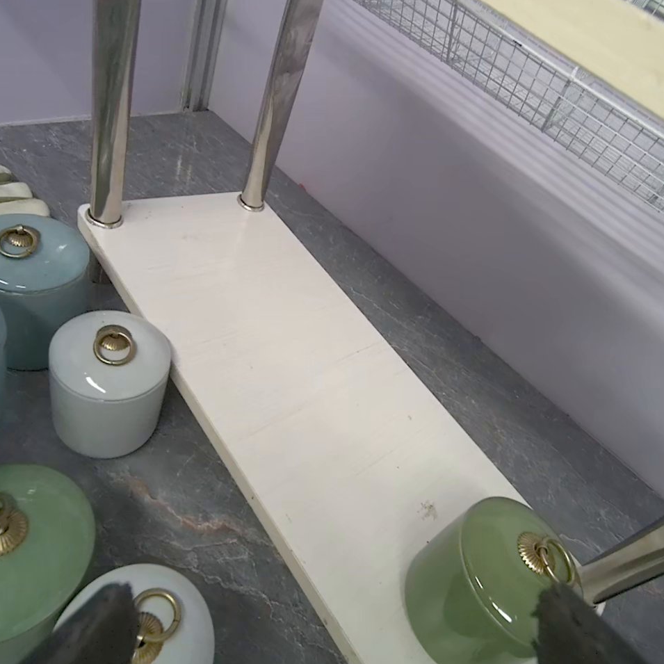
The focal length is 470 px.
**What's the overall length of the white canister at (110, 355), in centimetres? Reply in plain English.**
At its longest, the white canister at (110, 355) measures roughly 9.9 cm.

